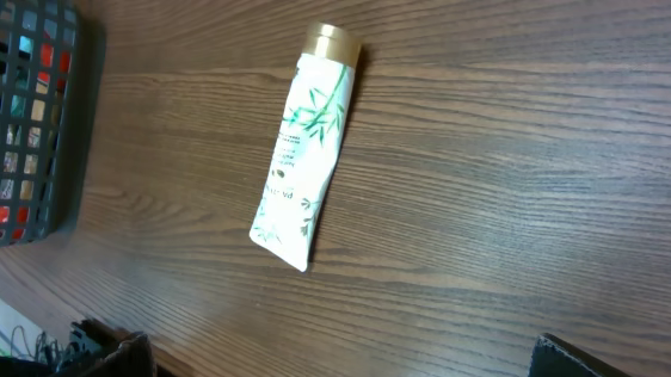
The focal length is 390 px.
[request] Give the along-axis distance from the fingertip plane to the tube at <302, 161>. No need to be exact.
[reply] Around 26 centimeters to go.
[request] From the wrist camera, does the tube at <302, 161> show up left or right of the gripper?
[reply] From what I can see, left.
